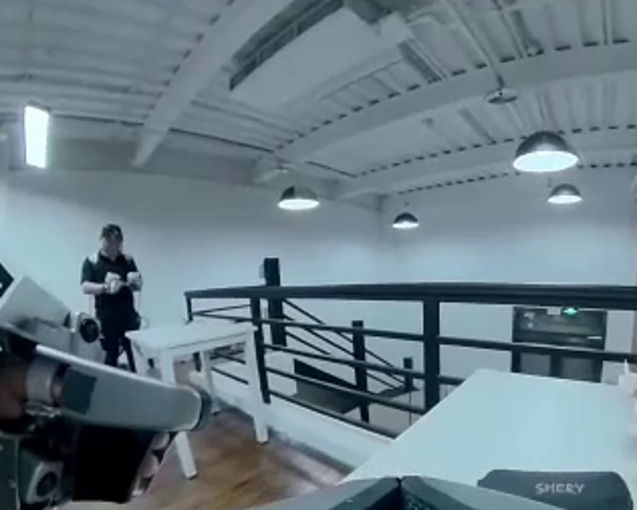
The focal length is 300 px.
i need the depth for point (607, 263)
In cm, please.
approximately 378.4 centimeters
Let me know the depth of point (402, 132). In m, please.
approximately 4.066 meters
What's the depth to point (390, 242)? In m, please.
approximately 6.885 meters
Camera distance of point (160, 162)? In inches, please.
approximately 171.1 inches
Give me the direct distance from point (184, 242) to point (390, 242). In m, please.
approximately 4.267 meters
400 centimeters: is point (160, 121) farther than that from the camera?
nope
